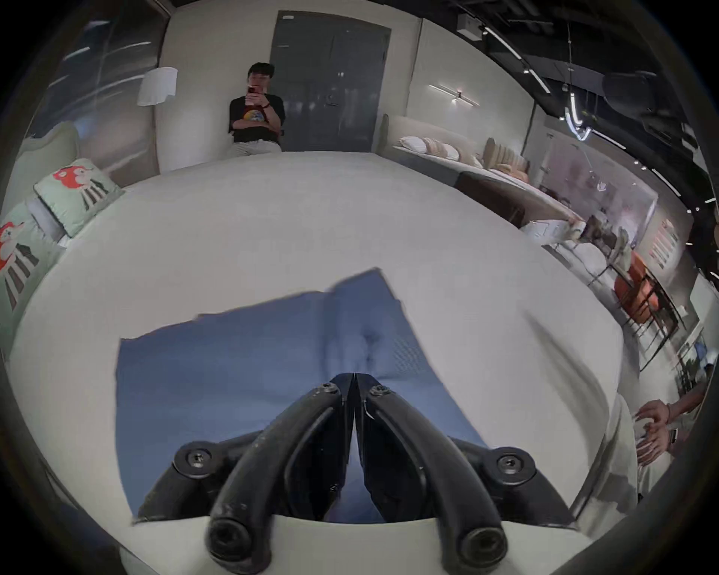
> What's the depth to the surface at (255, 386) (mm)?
127 millimeters
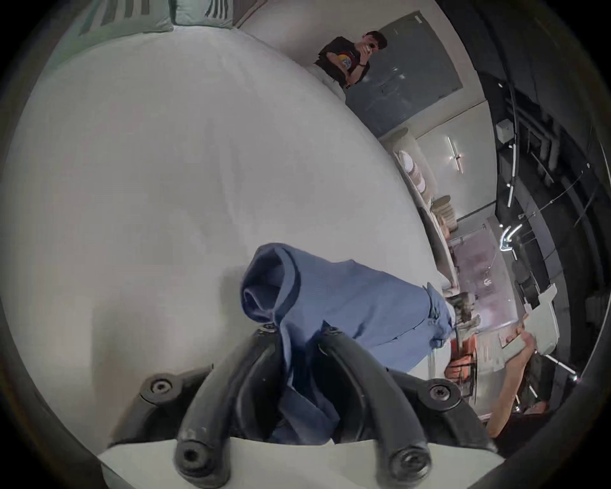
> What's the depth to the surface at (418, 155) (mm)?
2523 millimeters
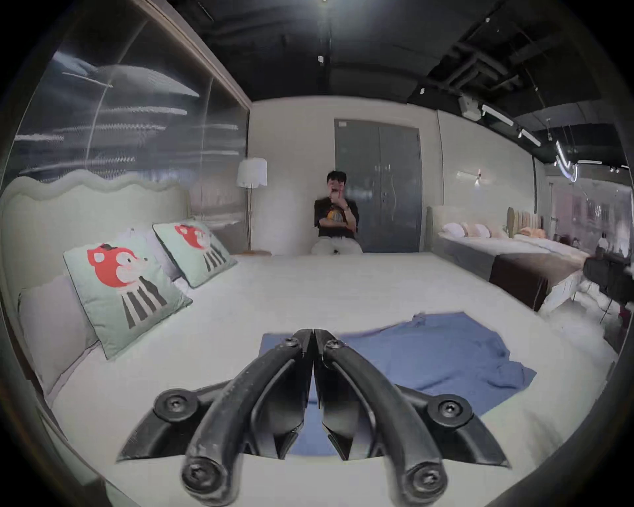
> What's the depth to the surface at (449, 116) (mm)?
2273 millimeters
